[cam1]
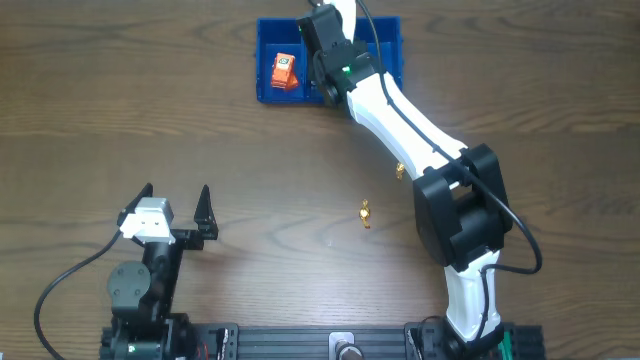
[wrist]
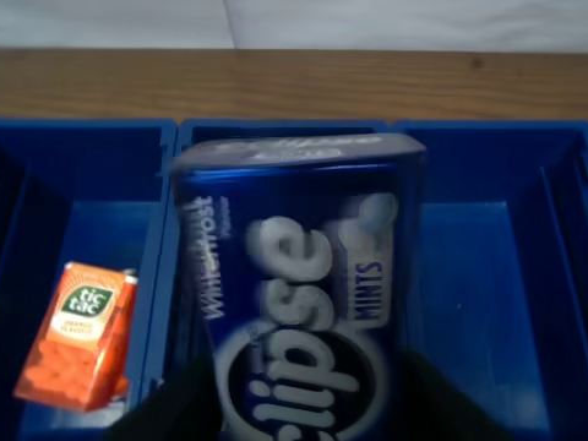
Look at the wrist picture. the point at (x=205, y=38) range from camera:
306 millimetres
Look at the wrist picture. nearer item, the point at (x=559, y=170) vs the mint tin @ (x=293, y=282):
The mint tin @ (x=293, y=282)
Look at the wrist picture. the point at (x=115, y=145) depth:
204 millimetres
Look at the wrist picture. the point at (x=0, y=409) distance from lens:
199 millimetres
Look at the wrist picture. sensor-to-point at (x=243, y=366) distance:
76 millimetres
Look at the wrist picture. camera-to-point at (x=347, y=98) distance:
299 millimetres
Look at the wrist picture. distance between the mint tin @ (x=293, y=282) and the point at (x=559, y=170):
195 millimetres
